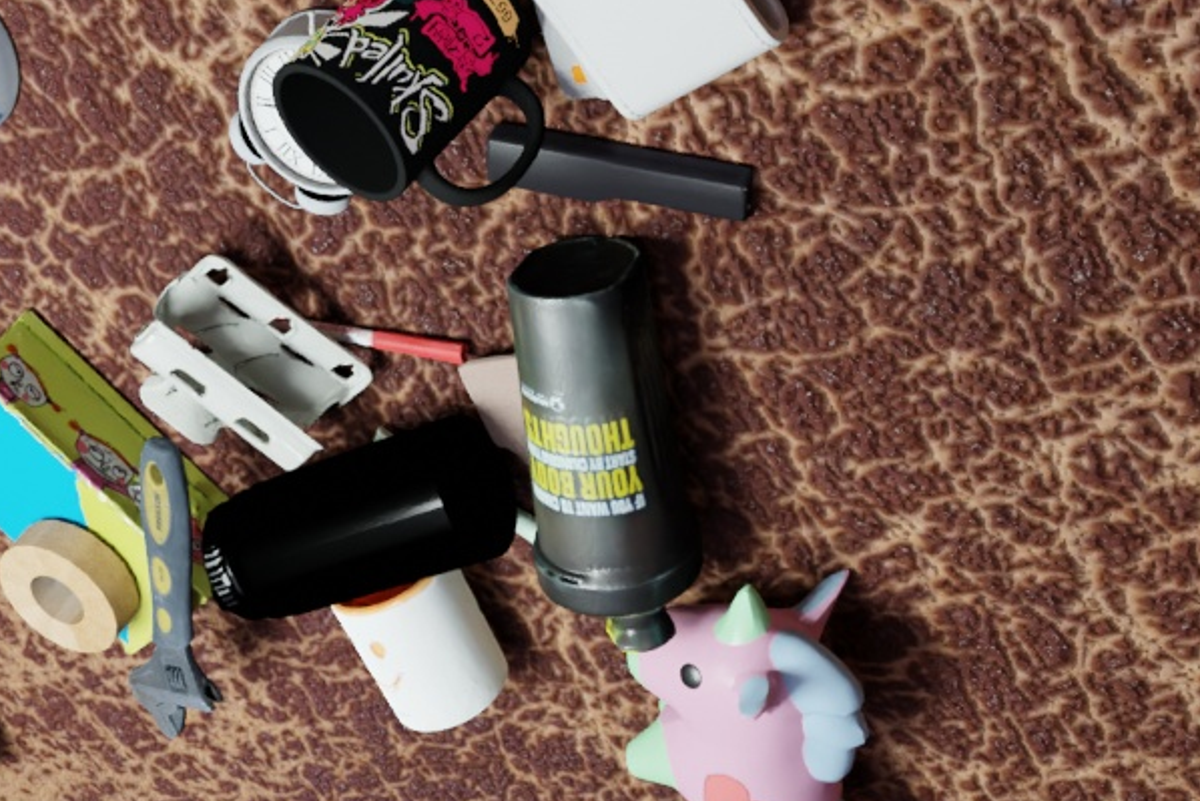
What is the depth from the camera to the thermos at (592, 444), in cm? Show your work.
Edges: (584, 236), (626, 651)
Physical size across the line of sight ≈ 22.6 cm
Apparent size = √((626 − 584)² + (651 − 236)²) = 417 px
Focal length ≈ 1840 px
Distance from the camera = focal length × physical size / apparent size = 1840 × 22.6 / 417 = 99.7 cm
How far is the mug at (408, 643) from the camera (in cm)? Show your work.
Edges: (383, 592), (452, 729)
Physical size across the line of sight ≈ 9.7 cm
Apparent size = √((452 − 383)² + (729 − 592)²) = 153 px
Distance from the camera = focal length × physical size / apparent size = 1840 × 9.7 / 153 = 116.7 cm
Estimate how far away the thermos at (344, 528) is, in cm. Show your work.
Edges: (206, 571), (525, 474)
Physical size across the line of sight ≈ 20.0 cm
Apparent size = √((525 − 206)² + (571 − 474)²) = 333 px
Distance from the camera = focal length × physical size / apparent size = 1840 × 20.0 / 333 = 110.5 cm
